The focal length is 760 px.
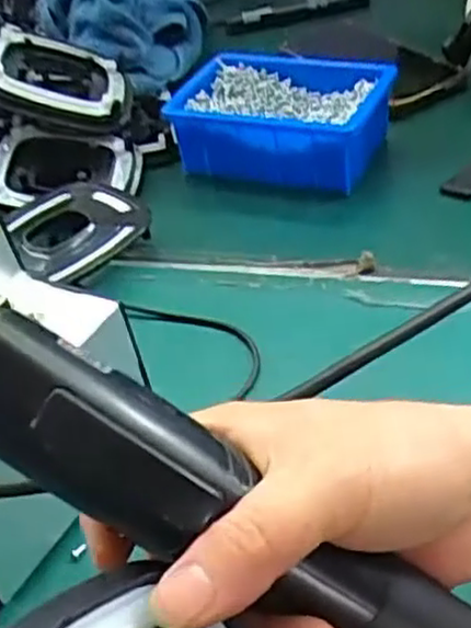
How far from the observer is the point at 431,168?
562mm

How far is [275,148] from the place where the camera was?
55.7 cm

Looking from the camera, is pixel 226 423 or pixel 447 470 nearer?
pixel 447 470

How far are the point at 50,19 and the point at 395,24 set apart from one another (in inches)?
13.58

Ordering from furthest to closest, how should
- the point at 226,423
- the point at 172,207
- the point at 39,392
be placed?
the point at 172,207 → the point at 226,423 → the point at 39,392

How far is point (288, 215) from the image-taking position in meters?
0.556

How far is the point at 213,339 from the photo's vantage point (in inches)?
17.76

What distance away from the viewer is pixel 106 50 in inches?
27.19

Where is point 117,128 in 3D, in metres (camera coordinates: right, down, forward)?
(-0.087, -0.135, 0.618)

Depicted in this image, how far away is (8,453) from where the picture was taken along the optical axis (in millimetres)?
205

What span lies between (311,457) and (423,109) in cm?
50.0

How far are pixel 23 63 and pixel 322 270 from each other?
0.965 feet

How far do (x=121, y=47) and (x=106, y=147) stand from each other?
0.381 ft

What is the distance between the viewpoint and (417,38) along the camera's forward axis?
854mm

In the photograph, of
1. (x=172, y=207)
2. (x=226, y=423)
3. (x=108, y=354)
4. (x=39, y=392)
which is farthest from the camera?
(x=172, y=207)

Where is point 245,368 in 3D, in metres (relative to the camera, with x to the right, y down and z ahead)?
(0.006, 0.032, 0.428)

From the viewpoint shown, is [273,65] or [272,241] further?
[273,65]

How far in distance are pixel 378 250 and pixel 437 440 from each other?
285mm

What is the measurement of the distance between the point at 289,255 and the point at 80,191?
0.166 metres

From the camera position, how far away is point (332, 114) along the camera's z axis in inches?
23.50

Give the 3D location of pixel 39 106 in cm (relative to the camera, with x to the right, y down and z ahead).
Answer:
(-13.9, -14.4, 59.8)

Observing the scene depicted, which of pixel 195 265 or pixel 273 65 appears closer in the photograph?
pixel 195 265

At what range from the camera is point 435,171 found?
0.559 meters
